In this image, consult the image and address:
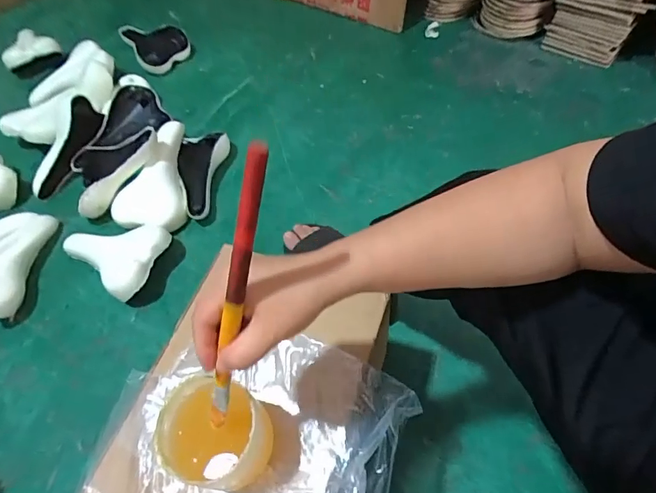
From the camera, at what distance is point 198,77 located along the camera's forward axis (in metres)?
1.184

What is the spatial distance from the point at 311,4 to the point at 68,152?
889 mm

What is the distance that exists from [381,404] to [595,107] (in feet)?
3.292

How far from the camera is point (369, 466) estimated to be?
1.435 ft

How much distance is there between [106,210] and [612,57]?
128.9 centimetres

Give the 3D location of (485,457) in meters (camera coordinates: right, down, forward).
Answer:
(0.243, 0.324, 0.656)

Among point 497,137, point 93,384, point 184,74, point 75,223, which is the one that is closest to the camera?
point 93,384

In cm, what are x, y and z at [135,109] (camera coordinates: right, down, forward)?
(-45.0, -32.1, 99.8)

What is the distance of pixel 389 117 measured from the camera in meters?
1.074

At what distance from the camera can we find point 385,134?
1059mm

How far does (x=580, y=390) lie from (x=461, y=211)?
0.192 metres

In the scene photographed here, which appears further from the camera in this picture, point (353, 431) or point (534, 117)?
point (534, 117)

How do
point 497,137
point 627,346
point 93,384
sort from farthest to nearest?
point 497,137, point 93,384, point 627,346

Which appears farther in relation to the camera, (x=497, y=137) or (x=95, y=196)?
(x=497, y=137)

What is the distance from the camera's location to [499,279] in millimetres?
327

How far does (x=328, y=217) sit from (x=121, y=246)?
0.421 meters

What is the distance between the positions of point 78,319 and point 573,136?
3.903 ft

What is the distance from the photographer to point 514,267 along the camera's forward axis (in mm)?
316

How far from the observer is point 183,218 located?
35.57 inches

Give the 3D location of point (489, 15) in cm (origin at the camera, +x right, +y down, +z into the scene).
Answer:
(46.2, -66.0, 121.9)

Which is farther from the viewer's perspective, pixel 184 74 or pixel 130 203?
pixel 184 74

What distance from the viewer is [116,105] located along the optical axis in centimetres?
100.7

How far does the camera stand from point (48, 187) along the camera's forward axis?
0.983 m
